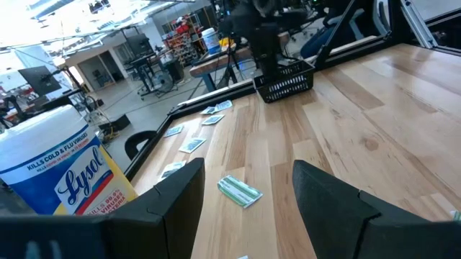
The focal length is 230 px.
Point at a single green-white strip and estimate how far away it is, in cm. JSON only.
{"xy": [240, 188], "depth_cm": 37.0}
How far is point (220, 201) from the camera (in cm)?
36.3
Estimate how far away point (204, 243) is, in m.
0.303
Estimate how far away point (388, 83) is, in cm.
51.2
